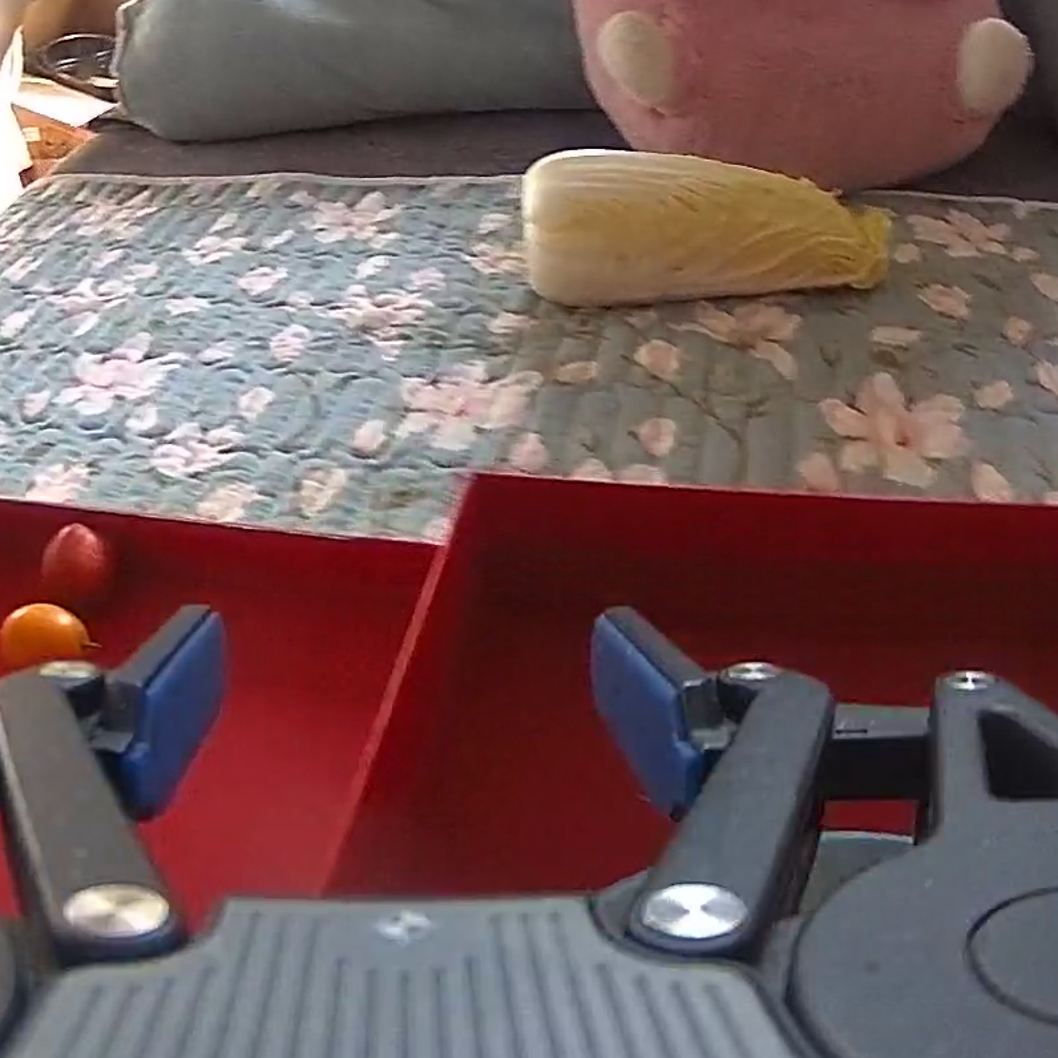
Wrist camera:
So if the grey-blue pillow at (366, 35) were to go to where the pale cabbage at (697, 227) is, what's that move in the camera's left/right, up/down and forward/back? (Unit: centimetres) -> right by 18.1, then down by 20.6, then back by 28.6
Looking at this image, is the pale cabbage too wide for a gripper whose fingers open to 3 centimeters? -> yes
